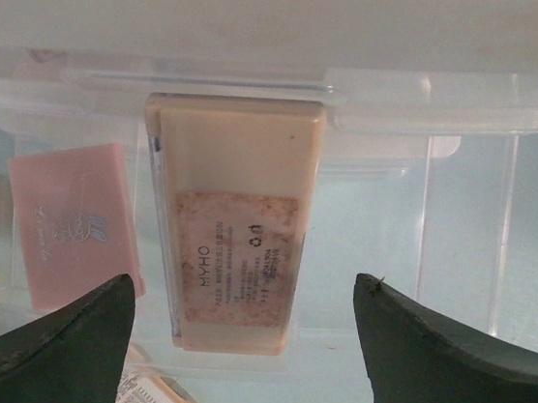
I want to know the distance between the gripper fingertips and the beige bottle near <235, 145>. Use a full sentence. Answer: The Euclidean distance from the gripper fingertips to the beige bottle near <235, 145> is 5.5 centimetres.
